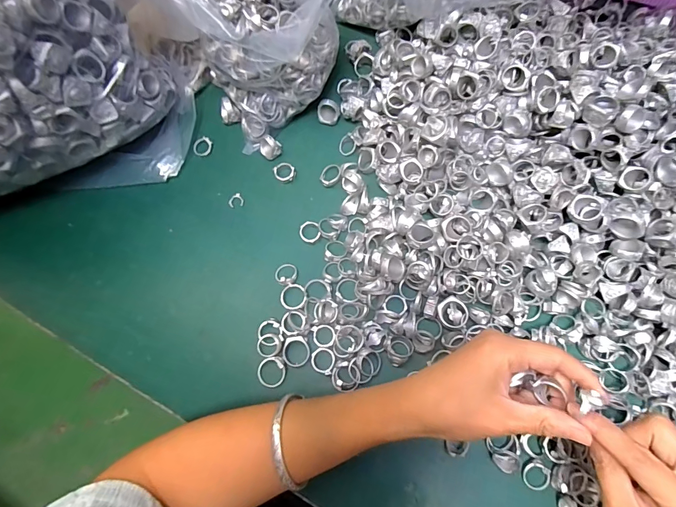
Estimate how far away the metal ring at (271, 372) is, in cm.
34.2
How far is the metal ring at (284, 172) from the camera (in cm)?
41.9
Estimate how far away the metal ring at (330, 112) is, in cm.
43.8
